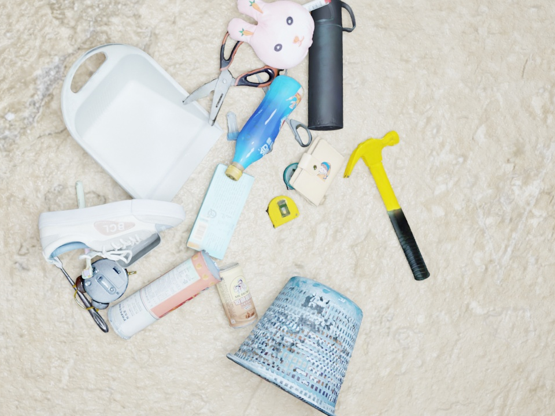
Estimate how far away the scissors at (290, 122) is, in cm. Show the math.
Edges: (267, 86), (307, 146)
Real span across the line of sight ≈ 14.3 cm
Span in pixels = √((307 − 267)² + (146 − 86)²) = 72 px
Focal length ≈ 530 px
Distance = focal length × real span ÷ span in pixels = 530 × 14.3 ÷ 72 = 105.3 cm
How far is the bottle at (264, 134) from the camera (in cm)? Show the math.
Edges: (295, 80), (230, 178)
Real span across the line of sight ≈ 22.0 cm
Span in pixels = √((295 − 230)² + (178 − 80)²) = 118 px
Distance = focal length × real span ÷ span in pixels = 530 × 22.0 ÷ 118 = 98.8 cm
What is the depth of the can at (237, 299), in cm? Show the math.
Edges: (224, 265), (246, 326)
Real span across the line of sight ≈ 12.4 cm
Span in pixels = √((246 − 224)² + (326 − 265)²) = 65 px
Distance = focal length × real span ÷ span in pixels = 530 × 12.4 ÷ 65 = 101.1 cm
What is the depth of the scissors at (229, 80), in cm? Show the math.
Edges: (238, 40), (191, 102)
Real span across the line of sight ≈ 14.9 cm
Span in pixels = √((238 − 191)² + (102 − 40)²) = 78 px
Distance = focal length × real span ÷ span in pixels = 530 × 14.9 ÷ 78 = 101.2 cm
